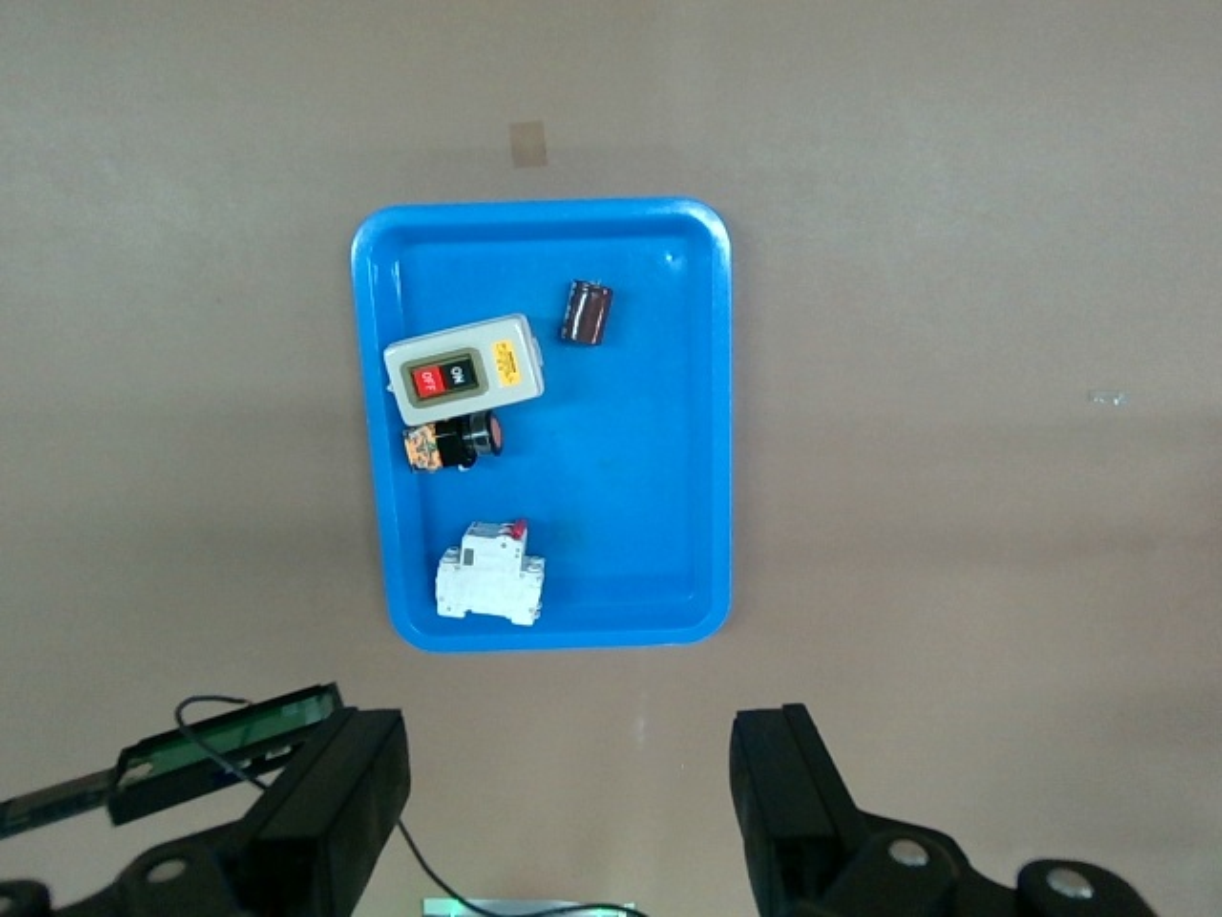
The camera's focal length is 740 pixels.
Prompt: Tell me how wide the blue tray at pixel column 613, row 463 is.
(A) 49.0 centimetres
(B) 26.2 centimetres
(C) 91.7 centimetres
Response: (B) 26.2 centimetres

